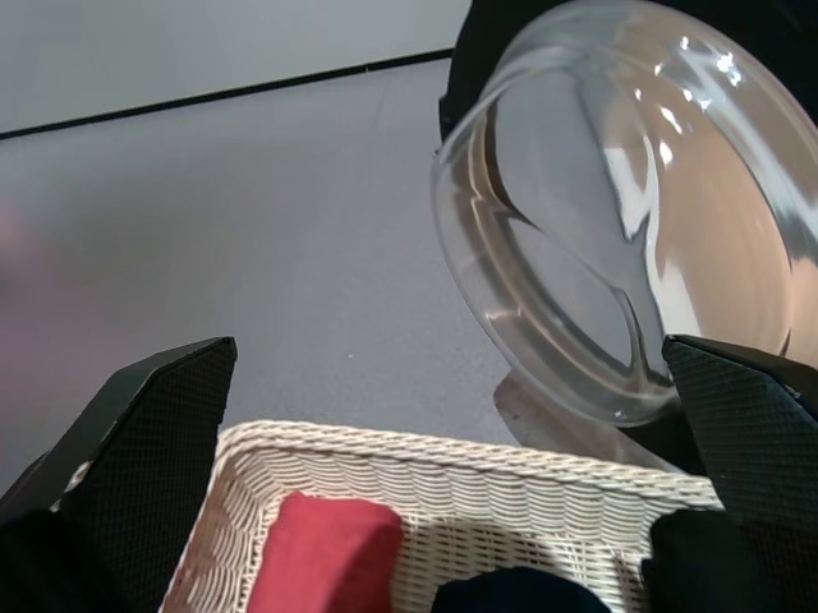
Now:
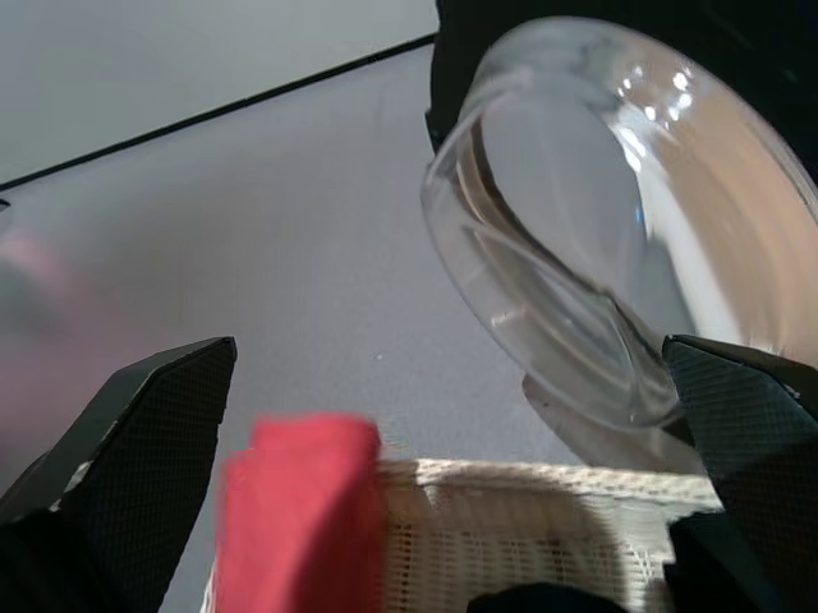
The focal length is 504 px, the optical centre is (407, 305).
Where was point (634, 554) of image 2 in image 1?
[610, 552]
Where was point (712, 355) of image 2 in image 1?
on the gripper
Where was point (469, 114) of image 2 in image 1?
[491, 93]
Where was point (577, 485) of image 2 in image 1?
[563, 472]
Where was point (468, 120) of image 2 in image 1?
[489, 99]
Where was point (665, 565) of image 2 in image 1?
[643, 560]
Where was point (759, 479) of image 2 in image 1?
on the gripper
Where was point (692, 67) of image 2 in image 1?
[730, 49]
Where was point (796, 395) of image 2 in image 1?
on the gripper
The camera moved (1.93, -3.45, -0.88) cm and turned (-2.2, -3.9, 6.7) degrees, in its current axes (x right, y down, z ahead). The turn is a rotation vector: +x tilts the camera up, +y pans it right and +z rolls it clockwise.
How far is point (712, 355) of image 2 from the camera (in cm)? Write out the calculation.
In image 1: it moves with the camera, so can't triangulate
Estimated depth ~ 9.1 cm
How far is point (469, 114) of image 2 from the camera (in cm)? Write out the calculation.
In image 1: (491, 93)
Lens distortion: small
With the camera's turn undone = (491, 93) rotated by (2.2, 3.9, -6.7) degrees = (501, 56)
Shift in y = 56 - 114 = -58 px
Pixels from centre = 56 - 305 = -249 px
Depth = (focal length * move down - pixels from centre * move ahead) / shift = (504 * (-3.45) - (-249) * (-0.88)) / (-58) = (-1738.8 - 219.12) / (-58) = -1957.92 / (-58) = 33.8 cm
